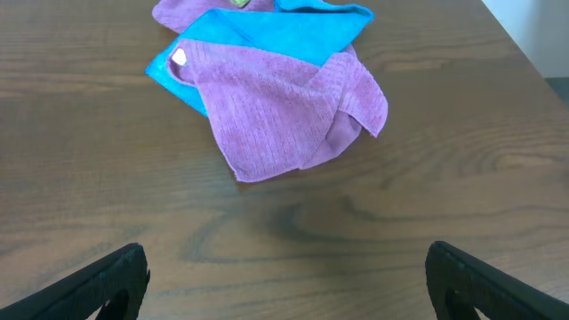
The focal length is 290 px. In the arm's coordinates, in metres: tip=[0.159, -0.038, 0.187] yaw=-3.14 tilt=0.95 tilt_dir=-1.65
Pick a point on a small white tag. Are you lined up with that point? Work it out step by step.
Small white tag: at (179, 57)
Spot straight below the gripper: (258, 300)
Gap right in the image ≈ -0.116 m
Gap up in the image ≈ 0.274 m
Image right, in the arm's axes = (cos(yaw), sin(yaw)) = (cos(-3.14), sin(-3.14)) = (-1.000, -0.002)
Image up, in the arm's axes = (-sin(yaw), cos(yaw)) = (0.002, -1.000)
Move = gap right × image right + gap up × image up = -0.116 × (-1.000, -0.002) + 0.274 × (0.002, -1.000) = (0.117, -0.274) m
Goal = tip + move = (0.159, -0.038) + (0.117, -0.274) = (0.276, -0.312) m
Distance to move = √(0.117² + (-0.274)²) = 0.298 m
Lined up (within 0.02 m)? 0.298 ≥ 0.02, so no
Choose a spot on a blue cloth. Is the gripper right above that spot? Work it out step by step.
Blue cloth: at (311, 28)
Spot straight below the gripper: (258, 300)
Gap right in the image ≈ 0.053 m
Gap up in the image ≈ 0.328 m
Image right, in the arm's axes = (cos(yaw), sin(yaw)) = (cos(-3.14), sin(-3.14)) = (-1.000, -0.002)
Image up, in the arm's axes = (-sin(yaw), cos(yaw)) = (0.002, -1.000)
Move = gap right × image right + gap up × image up = 0.053 × (-1.000, -0.002) + 0.328 × (0.002, -1.000) = (-0.052, -0.328) m
Goal = tip + move = (0.159, -0.038) + (-0.052, -0.328) = (0.107, -0.366) m
Distance to move = √((-0.052)² + (-0.328)²) = 0.332 m
Lined up (within 0.02 m)? 0.332 ≥ 0.02, so no
